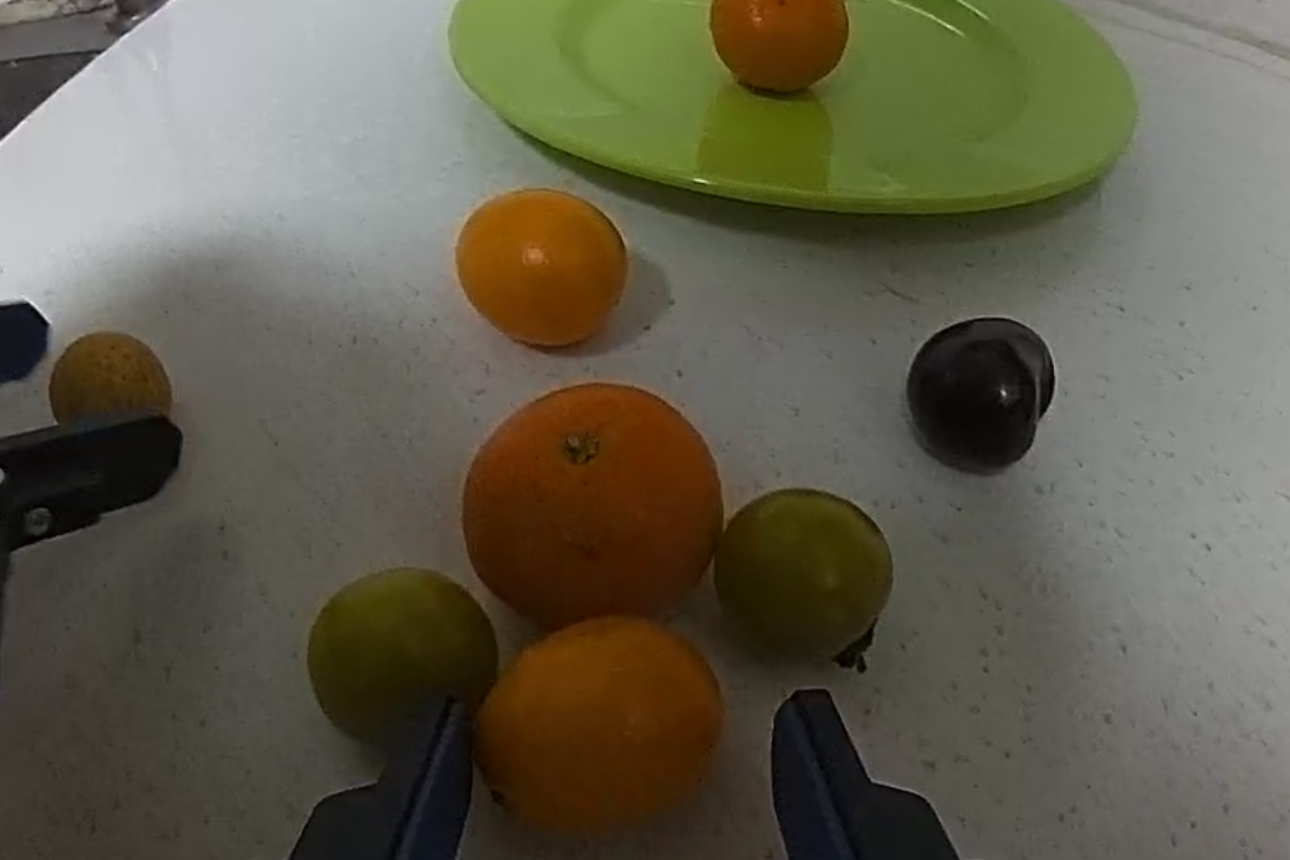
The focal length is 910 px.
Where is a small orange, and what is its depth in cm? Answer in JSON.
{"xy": [595, 726], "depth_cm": 11.3}
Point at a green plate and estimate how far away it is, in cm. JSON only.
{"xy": [608, 47], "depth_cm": 26.8}
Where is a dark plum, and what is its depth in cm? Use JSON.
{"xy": [982, 390], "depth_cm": 15.6}
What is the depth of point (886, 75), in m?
0.258
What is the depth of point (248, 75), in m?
0.284
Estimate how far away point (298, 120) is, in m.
0.259
